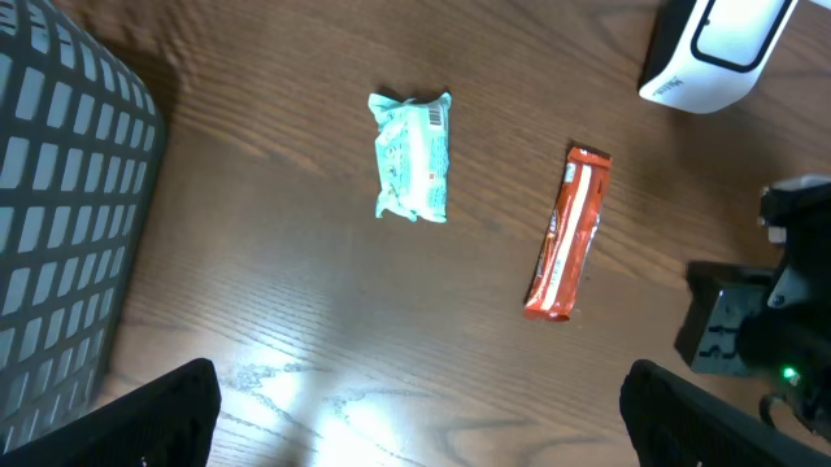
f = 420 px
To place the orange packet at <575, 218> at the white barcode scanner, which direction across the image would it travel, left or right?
Right.

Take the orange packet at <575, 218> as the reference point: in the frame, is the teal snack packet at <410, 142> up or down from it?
Up.

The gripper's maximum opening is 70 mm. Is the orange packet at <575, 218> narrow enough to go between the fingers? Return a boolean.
True

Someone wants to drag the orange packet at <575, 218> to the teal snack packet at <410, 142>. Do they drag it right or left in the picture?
Left.

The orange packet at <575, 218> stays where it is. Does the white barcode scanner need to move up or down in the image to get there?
Down.

